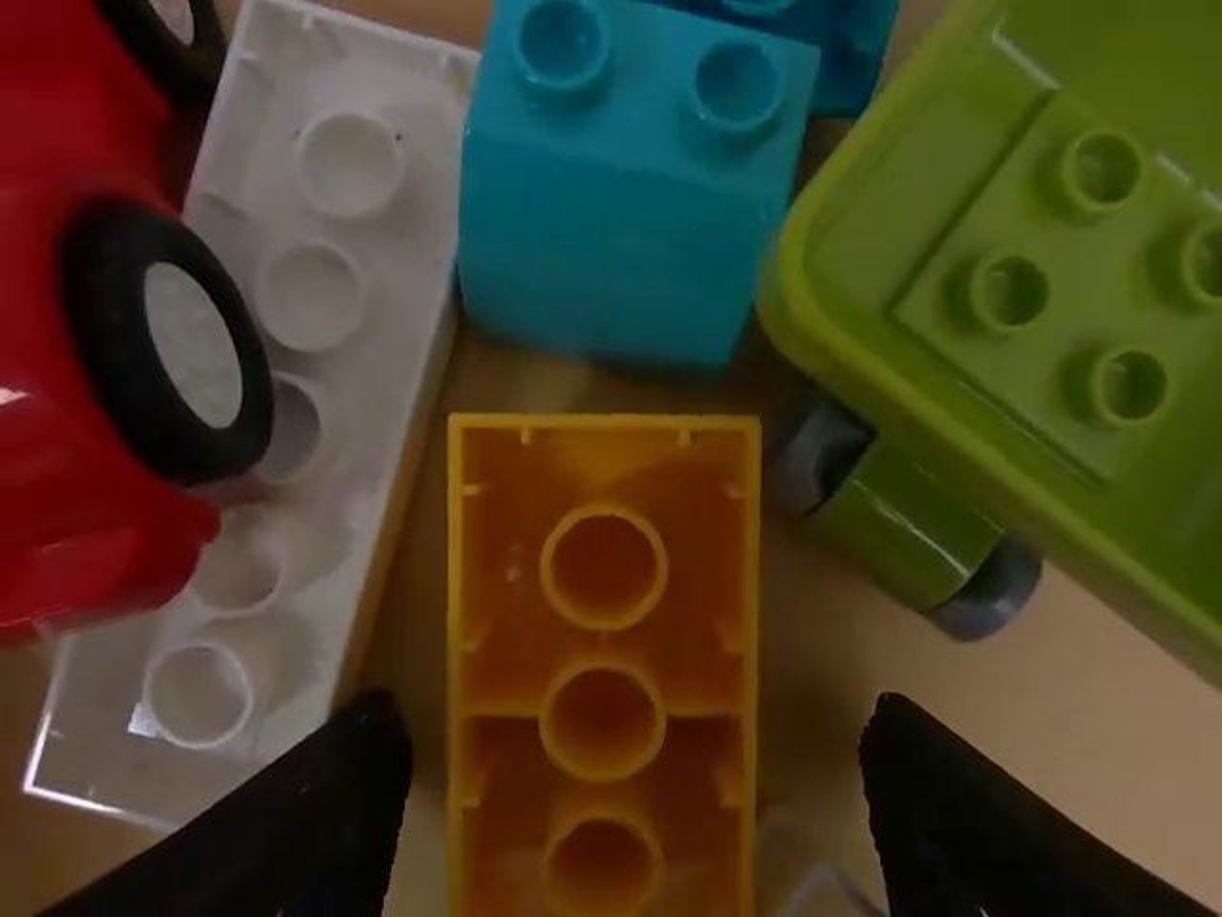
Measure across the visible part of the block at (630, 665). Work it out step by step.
Real span ≈ 3.1 cm
Endpoints: (449, 665), (755, 665)
Span in the image = 755 - 449 = 306 px
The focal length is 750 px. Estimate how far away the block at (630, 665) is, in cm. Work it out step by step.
Depth = focal length · real span / span in the image = 750 · 3.1 / 306 = 7.6 cm
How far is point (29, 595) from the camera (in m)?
0.069
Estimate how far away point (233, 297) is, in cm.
8.5
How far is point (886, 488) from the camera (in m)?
0.083
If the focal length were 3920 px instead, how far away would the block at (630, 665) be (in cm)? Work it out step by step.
Depth = focal length · real span / span in the image = 3920 · 3.1 / 306 = 39.7 cm
